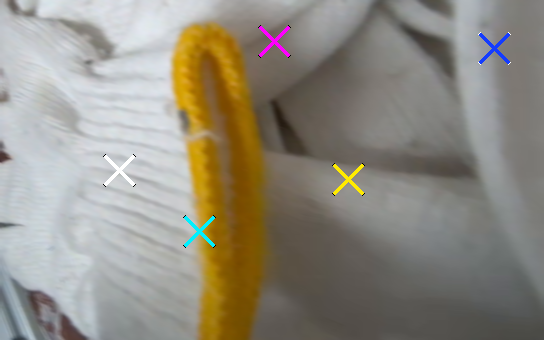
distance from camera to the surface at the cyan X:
0.083 m
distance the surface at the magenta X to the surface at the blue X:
0.035 m
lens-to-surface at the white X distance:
0.096 m
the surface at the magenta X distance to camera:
0.094 m
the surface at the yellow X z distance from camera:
0.100 m
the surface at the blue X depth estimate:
0.082 m
